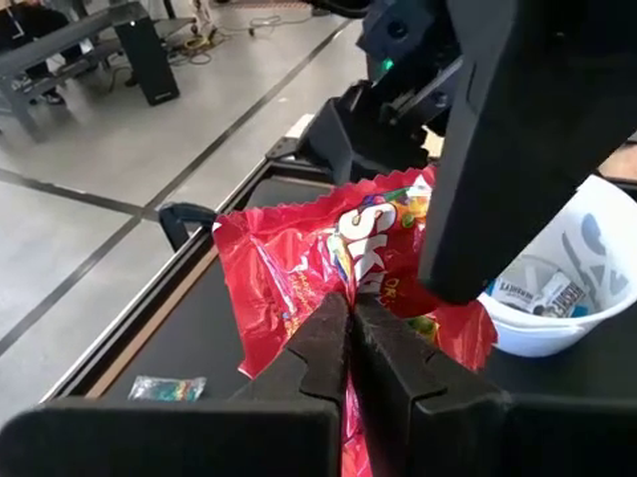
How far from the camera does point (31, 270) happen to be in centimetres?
201.4

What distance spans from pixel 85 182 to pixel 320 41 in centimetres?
219.8

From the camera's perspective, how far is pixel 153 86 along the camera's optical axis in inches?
124.72

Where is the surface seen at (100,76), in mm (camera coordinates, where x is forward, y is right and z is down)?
(3835, -1974, -1469)

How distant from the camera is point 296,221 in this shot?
4.69 inches

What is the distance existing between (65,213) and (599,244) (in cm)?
255.1

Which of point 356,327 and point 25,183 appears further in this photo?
point 25,183

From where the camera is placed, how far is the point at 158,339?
1.563ft

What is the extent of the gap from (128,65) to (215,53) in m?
0.84

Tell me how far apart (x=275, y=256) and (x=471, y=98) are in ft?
0.20

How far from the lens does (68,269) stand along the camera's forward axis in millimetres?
1974

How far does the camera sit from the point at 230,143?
2584 mm

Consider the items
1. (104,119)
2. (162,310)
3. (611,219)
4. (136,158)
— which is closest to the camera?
(611,219)

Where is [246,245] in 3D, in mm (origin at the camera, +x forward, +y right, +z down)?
(124, -21, 2)

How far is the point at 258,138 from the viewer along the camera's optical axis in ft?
8.48

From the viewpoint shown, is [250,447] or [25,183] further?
[25,183]

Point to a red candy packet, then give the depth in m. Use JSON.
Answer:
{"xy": [341, 265], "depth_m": 0.108}

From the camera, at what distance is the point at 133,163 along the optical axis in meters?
2.62
